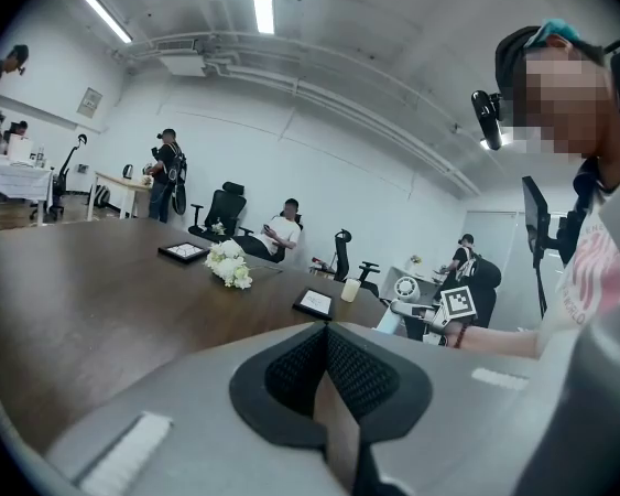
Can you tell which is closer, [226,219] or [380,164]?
[226,219]

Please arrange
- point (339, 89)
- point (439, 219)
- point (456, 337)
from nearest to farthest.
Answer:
point (456, 337) < point (339, 89) < point (439, 219)

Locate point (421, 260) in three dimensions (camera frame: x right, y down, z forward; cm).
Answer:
(207.2, 25.1, 271.5)

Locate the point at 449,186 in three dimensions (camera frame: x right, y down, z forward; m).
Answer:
(2.947, -1.297, 2.703)

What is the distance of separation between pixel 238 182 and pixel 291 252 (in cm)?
140.6

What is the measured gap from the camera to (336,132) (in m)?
2.419

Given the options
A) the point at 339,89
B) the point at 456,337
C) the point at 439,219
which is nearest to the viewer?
the point at 456,337

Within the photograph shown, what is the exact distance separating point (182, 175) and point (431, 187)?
4.347 m

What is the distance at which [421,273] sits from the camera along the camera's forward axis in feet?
9.543

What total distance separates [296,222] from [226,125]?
2065 mm

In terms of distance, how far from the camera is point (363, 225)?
269.8 cm

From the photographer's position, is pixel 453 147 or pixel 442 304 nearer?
pixel 442 304

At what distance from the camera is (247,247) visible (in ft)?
5.608

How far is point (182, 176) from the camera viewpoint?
80.85 inches

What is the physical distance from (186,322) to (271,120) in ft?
9.984

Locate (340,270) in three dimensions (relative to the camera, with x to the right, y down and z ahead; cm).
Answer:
(38.8, 28.8, 206.5)

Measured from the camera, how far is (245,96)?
217.3cm

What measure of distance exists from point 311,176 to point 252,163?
0.952 metres

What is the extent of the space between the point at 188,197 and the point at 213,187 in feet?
1.543

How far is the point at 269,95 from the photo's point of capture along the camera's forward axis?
7.240ft

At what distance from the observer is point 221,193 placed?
227.9 centimetres

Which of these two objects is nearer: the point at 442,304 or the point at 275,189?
the point at 442,304

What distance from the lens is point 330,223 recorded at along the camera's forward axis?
8.696 ft
